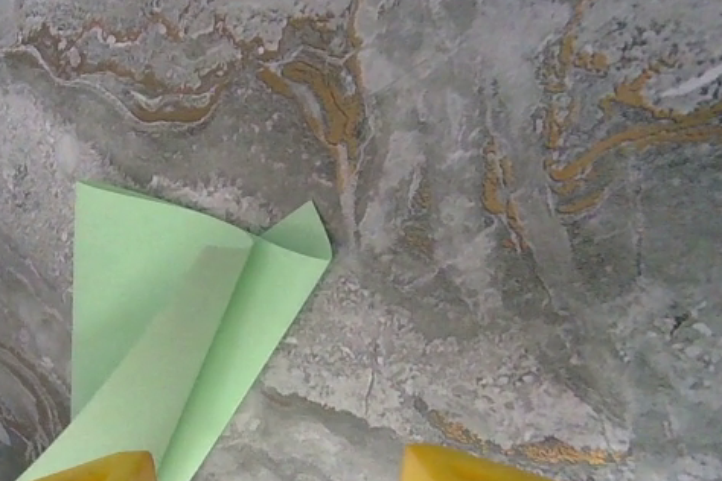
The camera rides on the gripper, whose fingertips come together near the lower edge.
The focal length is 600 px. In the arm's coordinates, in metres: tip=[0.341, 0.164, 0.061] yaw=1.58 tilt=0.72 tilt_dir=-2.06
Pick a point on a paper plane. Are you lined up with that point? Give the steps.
Paper plane: pixel (182, 328)
Going straight down, the gripper lands at: (404, 393)
Gap right in the image ~ -0.065 m
Gap up in the image ~ 0.006 m
Image right, in the arm's axes = (cos(yaw), sin(yaw)) = (cos(1.58), sin(1.58)) = (-0.009, 1.000)
Image up, in the arm's axes = (-sin(yaw), cos(yaw)) = (-1.000, -0.009)
Move = gap right * image right + gap up * image up = -0.065 * (-0.009, 1.000) + 0.006 * (-1.000, -0.009) = (-0.005, -0.065) m
Goal = tip + move = (0.341, 0.164) + (-0.005, -0.065) = (0.336, 0.099) m
Length of the move = sqrt((-0.005)**2 + (-0.065)**2) = 0.065 m
Lined up (within 0.02 m)? 0.065 >= 0.02, so no
